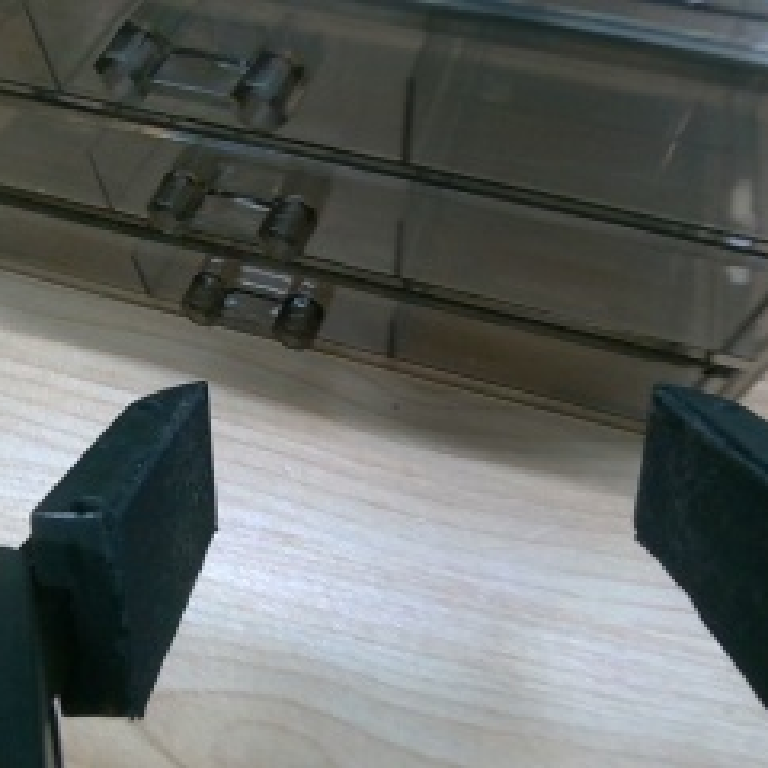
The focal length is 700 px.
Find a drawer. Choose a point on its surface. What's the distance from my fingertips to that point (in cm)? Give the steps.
Where the fingertips would meet: pixel (421, 424), depth ≈ 11.2 cm
Drawer: pixel (568, 372), depth ≈ 16.9 cm
Forward = object depth − fingertip depth = 16.9 − 11.2 = 5.7 cm
Right of the fingertips ≈ 4.0 cm
Down from the fingertips ≈ -0.9 cm
Straight-line distance = √(forward² + right² + down²) = √(5.7² + 4.0² + (-0.9)²) = 7.0 cm
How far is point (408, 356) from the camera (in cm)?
18.6
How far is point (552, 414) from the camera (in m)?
0.18
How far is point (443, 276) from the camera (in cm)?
15.3
